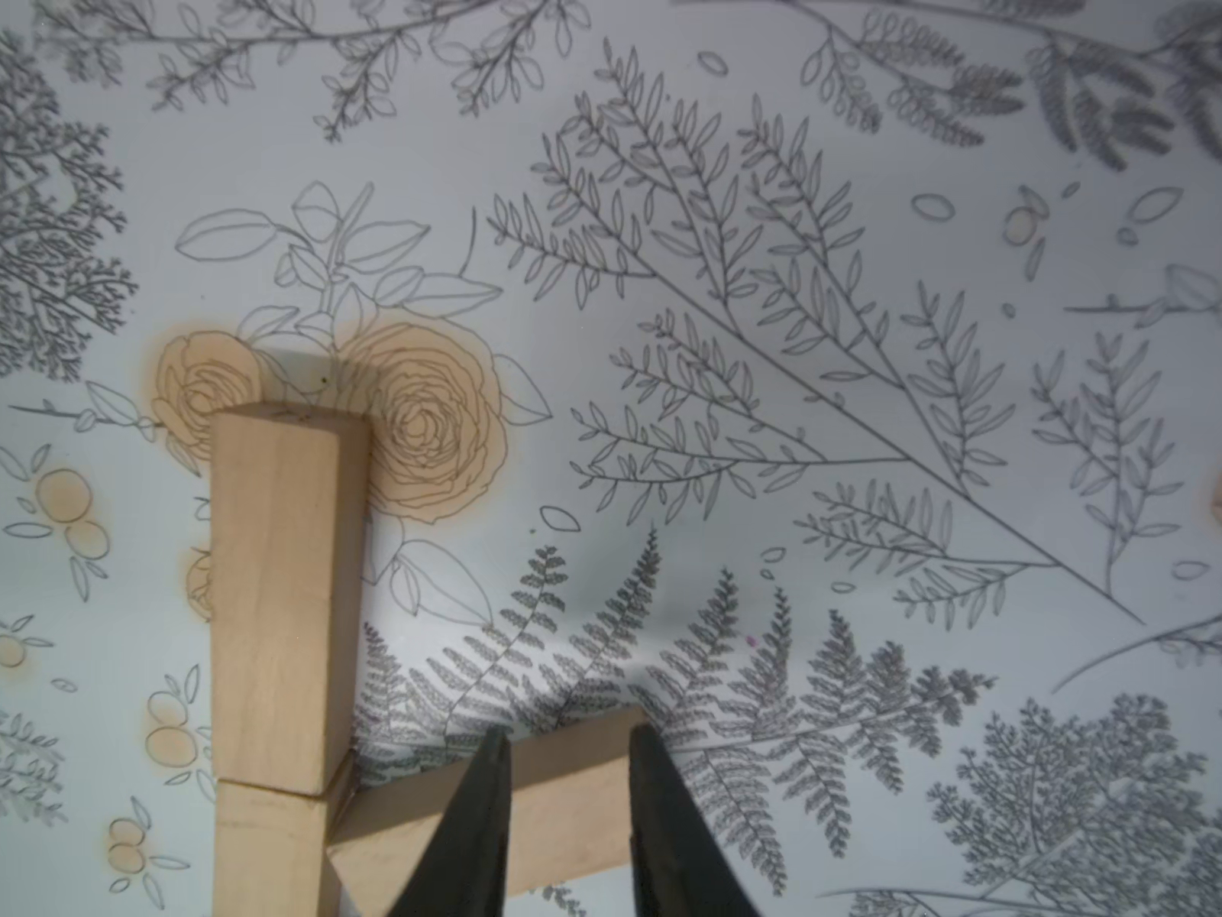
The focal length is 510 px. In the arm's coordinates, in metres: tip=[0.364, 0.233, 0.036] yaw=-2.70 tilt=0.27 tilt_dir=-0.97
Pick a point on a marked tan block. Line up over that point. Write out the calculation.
Marked tan block: at (288, 475)
Where the gripper would land: (570, 676)
Offset right in the picture ≈ -0.052 m
Offset up in the picture ≈ 0.047 m
Picture right, in the arm's axes = (cos(yaw), sin(yaw)) = (cos(-2.70), sin(-2.70)) = (-0.904, -0.427)
Picture up, in the arm's axes = (-sin(yaw), cos(yaw)) = (0.427, -0.904)
Move = offset right × picture right + offset up × picture up = -0.052 × (-0.904, -0.427) + 0.047 × (0.427, -0.904) = (0.067, -0.020) m
New position = tip + move = (0.364, 0.233) + (0.067, -0.020) = (0.431, 0.213) m
Distance to move = √(0.067² + (-0.020)²) = 0.070 m
Lined up to begin with (within 0.02 m)? 0.070 ≥ 0.02, so no
